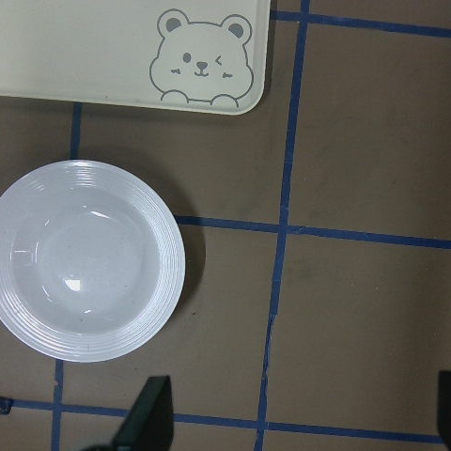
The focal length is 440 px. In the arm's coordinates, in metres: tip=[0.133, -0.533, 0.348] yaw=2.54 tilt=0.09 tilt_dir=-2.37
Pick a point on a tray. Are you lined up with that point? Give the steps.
Tray: at (191, 55)
Going straight down, the gripper lands at: (275, 269)
Gap right in the picture: about -0.090 m
Gap up in the picture: about 0.244 m
Picture right, in the arm's axes = (cos(yaw), sin(yaw)) = (cos(2.54), sin(2.54)) = (-0.824, 0.566)
Picture up, in the arm's axes = (-sin(yaw), cos(yaw)) = (-0.566, -0.824)
Move = gap right * picture right + gap up * picture up = -0.090 * (-0.824, 0.566) + 0.244 * (-0.566, -0.824) = (-0.064, -0.252) m
Goal = tip + move = (0.133, -0.533) + (-0.064, -0.252) = (0.069, -0.785) m
Length of the move = sqrt((-0.064)^2 + (-0.252)^2) = 0.260 m
Lined up (within 0.02 m)? 0.260 >= 0.02, so no
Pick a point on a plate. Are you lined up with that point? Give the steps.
Plate: at (83, 249)
Going straight down, the gripper lands at: (275, 269)
Gap right in the picture: about -0.221 m
Gap up in the picture: about 0.029 m
Picture right, in the arm's axes = (cos(yaw), sin(yaw)) = (cos(2.54), sin(2.54)) = (-0.824, 0.566)
Picture up, in the arm's axes = (-sin(yaw), cos(yaw)) = (-0.566, -0.824)
Move = gap right * picture right + gap up * picture up = -0.221 * (-0.824, 0.566) + 0.029 * (-0.566, -0.824) = (0.166, -0.149) m
Goal = tip + move = (0.133, -0.533) + (0.166, -0.149) = (0.299, -0.682) m
Length of the move = sqrt(0.166^2 + (-0.149)^2) = 0.223 m
Lined up (within 0.02 m)? 0.223 >= 0.02, so no
